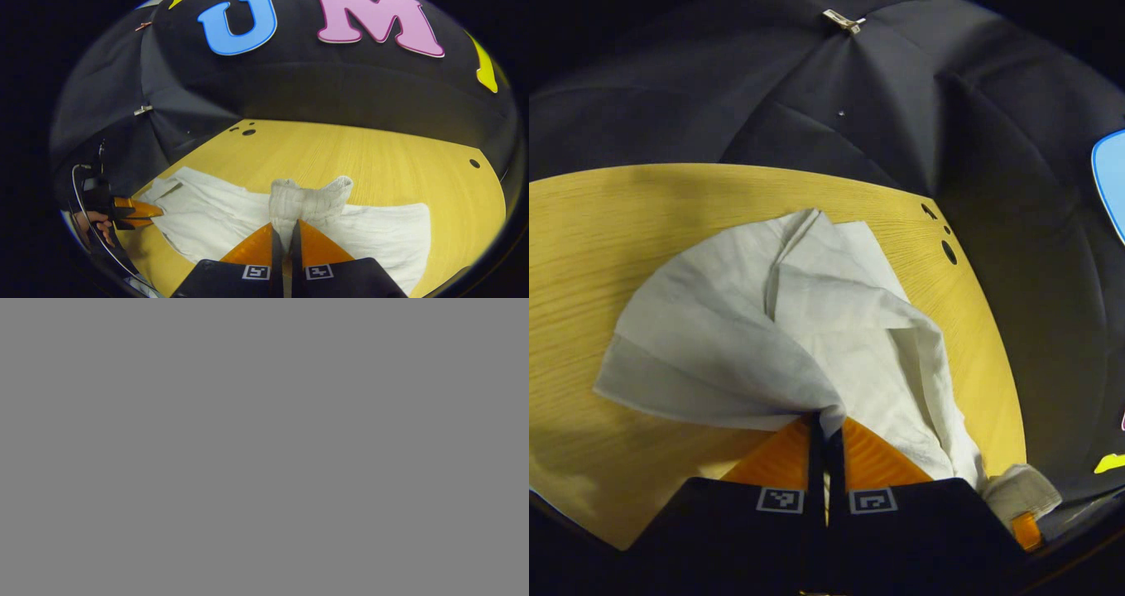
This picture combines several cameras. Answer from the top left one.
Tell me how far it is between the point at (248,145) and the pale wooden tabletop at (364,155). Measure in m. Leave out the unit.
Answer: 0.361
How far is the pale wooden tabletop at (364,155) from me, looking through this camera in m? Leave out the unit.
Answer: 0.349
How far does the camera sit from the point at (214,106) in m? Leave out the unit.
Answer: 0.749
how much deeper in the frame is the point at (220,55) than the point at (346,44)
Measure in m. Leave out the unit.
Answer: 0.203
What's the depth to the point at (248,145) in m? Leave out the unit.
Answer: 0.531
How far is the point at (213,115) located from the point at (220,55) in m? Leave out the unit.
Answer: 0.358
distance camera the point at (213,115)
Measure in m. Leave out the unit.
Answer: 0.781
